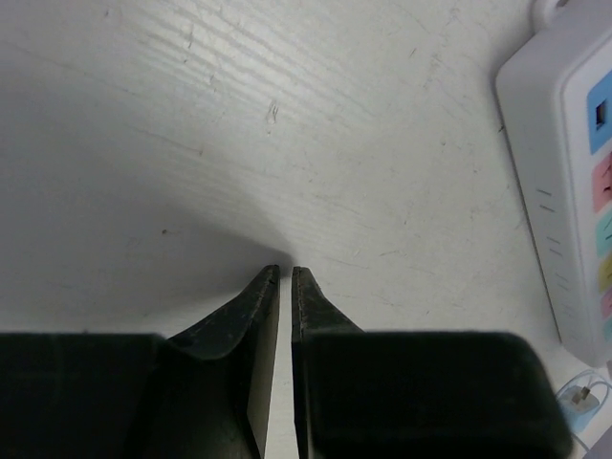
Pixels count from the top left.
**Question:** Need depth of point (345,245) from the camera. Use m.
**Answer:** 0.162 m

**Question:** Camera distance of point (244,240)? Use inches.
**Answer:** 5.5 in

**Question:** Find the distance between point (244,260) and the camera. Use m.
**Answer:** 0.143 m

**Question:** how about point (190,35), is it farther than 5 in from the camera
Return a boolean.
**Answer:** False

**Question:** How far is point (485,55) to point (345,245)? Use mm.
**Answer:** 94 mm

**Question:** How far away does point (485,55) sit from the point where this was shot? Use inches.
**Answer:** 5.8 in

